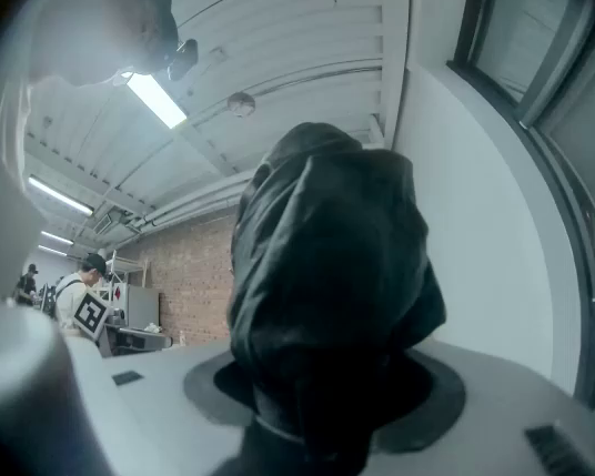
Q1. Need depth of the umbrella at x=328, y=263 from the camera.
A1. roughly 6.1 centimeters

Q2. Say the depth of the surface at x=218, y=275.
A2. roughly 189.9 centimeters

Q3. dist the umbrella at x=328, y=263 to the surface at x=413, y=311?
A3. roughly 5.3 centimeters

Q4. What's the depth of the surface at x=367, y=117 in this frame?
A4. roughly 140.3 centimeters

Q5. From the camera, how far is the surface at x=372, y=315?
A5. roughly 5.8 centimeters

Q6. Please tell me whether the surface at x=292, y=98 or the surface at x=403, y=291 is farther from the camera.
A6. the surface at x=292, y=98

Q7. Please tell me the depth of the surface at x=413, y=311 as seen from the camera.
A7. roughly 6.6 centimeters

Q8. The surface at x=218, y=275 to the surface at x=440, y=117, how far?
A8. roughly 244.6 centimeters

